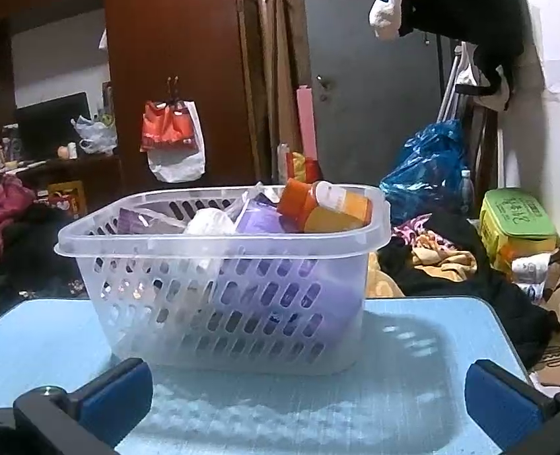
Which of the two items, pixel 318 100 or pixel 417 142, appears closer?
pixel 417 142

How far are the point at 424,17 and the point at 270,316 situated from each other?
46.95 inches

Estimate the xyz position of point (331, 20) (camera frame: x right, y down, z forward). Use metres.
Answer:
(0.284, -1.192, 2.654)

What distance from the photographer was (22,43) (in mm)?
3074

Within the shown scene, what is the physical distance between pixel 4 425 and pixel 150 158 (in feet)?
8.808

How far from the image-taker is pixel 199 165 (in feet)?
8.535

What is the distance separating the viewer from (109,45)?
2554 mm

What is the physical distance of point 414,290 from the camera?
1.124 m

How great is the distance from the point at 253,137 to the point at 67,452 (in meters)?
2.621

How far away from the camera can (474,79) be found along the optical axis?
143.0 centimetres

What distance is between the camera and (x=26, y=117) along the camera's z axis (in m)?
3.015

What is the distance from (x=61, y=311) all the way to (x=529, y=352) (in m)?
0.892

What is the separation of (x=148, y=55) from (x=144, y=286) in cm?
244.1

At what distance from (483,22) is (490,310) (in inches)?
42.45

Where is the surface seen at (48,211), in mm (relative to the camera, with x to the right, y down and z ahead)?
(-793, -60, 1559)

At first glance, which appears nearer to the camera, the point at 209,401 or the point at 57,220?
the point at 209,401

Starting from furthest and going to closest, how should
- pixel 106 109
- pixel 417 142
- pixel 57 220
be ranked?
pixel 106 109
pixel 417 142
pixel 57 220

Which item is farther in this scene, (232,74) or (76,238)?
(232,74)

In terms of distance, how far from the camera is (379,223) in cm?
37.3

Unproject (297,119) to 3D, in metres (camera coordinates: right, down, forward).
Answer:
(0.100, -0.645, 2.891)

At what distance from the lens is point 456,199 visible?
65.17 inches

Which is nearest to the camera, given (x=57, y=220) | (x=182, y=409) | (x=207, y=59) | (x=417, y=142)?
(x=182, y=409)

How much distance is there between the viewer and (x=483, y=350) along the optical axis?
0.411 metres
